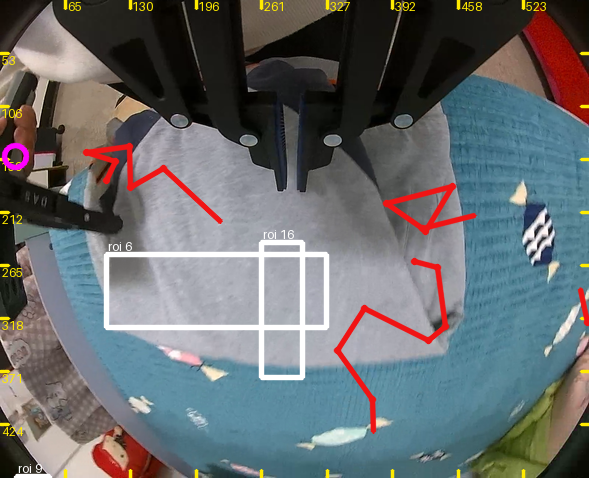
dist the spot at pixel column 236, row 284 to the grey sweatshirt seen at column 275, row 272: 0.039 metres.
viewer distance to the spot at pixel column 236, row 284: 0.190 metres.
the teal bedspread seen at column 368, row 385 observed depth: 0.218 metres.
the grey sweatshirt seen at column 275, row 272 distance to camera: 0.180 metres.
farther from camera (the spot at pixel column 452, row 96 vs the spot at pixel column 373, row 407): The spot at pixel column 373, row 407.
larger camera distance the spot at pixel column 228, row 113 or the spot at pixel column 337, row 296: The spot at pixel column 337, row 296.
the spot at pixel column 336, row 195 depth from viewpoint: 0.156 metres.
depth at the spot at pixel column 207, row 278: 0.195 metres.
